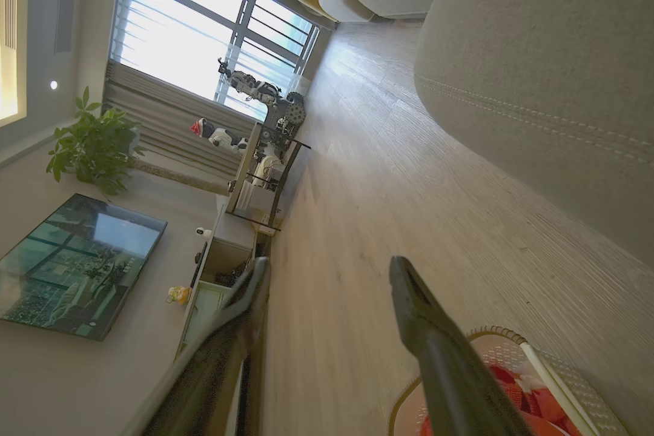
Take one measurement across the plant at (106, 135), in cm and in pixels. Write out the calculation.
Physical span ≈ 83.4 cm
Edges: (78, 179), (123, 110)
Apparent span = √((123 − 78)² + (179 − 110)²) = 82 px
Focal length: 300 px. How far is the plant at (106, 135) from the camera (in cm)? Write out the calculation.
Depth = focal length × physical span / apparent span = 300 × 83.4 / 82 = 305.1 cm
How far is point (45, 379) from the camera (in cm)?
156.0
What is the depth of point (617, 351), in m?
0.38
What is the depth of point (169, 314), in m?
2.12
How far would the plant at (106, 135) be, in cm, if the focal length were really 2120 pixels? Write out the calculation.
Depth = focal length × physical span / apparent span = 2120 × 83.4 / 82 = 2156.2 cm
